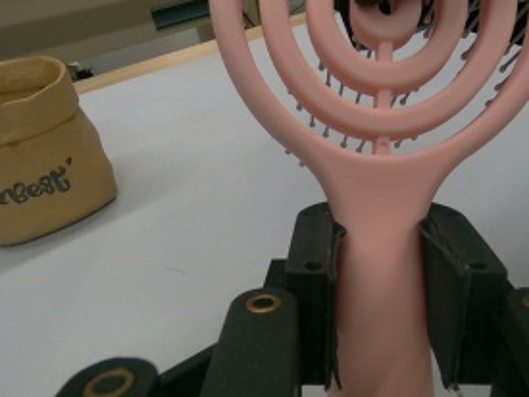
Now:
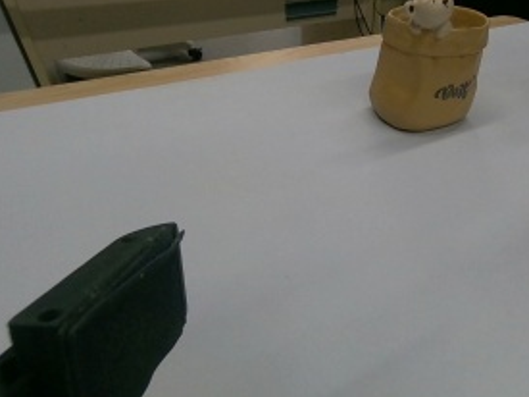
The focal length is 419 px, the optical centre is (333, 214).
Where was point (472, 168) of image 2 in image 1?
[47, 306]
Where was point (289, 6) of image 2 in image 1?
[156, 14]
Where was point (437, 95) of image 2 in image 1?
[3, 200]
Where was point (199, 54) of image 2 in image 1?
[88, 76]
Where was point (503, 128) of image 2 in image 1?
[153, 212]
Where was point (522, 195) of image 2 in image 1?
[80, 354]
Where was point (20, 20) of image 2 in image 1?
out of view
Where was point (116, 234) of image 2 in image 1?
out of view
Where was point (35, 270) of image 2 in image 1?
out of view
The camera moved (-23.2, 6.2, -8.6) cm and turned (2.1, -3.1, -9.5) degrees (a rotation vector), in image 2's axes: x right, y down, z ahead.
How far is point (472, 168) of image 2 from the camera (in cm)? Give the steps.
Same point in image 1: (47, 306)
Lens distortion: small
With the camera's turn undone = (47, 306) rotated by (-2.1, 3.1, 9.5) degrees = (65, 273)
Shift in x = 65 - 472 = -407 px
Pixels from centre = 65 - 333 = -268 px
Depth = (focal length * move right - pixels from centre * move ahead) / shift = (419 * (-23.2) - (-268) * (-8.6)) / (-407) = (-9720.8 - 2304.8) / (-407) = -12025.6 / (-407) = 29.5 cm
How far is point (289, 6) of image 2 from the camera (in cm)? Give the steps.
Same point in image 1: (156, 14)
Lens distortion: small
With the camera's turn undone = (156, 14) rotated by (-2.1, 3.1, 9.5) degrees = (217, 12)
Shift in x = 217 - 289 = -72 px
Pixels from centre = 217 - 333 = -116 px
Depth = (focal length * move right - pixels from centre * move ahead) / shift = (419 * (-23.2) - (-116) * (-8.6)) / (-72) = (-9720.8 - 997.6) / (-72) = -10718.4 / (-72) = 148.9 cm
